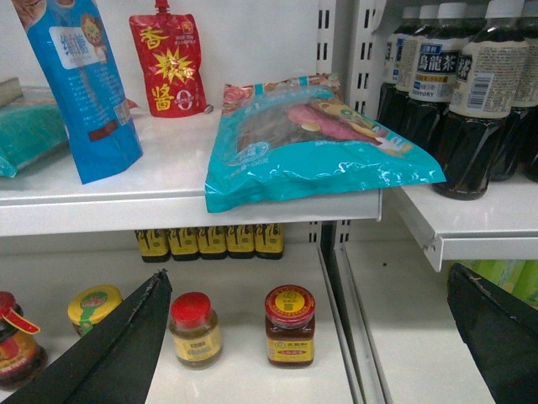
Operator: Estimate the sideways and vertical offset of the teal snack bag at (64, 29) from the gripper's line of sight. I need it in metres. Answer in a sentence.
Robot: It needs 0.191 metres left and 0.057 metres up.
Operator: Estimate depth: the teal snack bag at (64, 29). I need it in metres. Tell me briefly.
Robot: 0.293 metres, roughly.
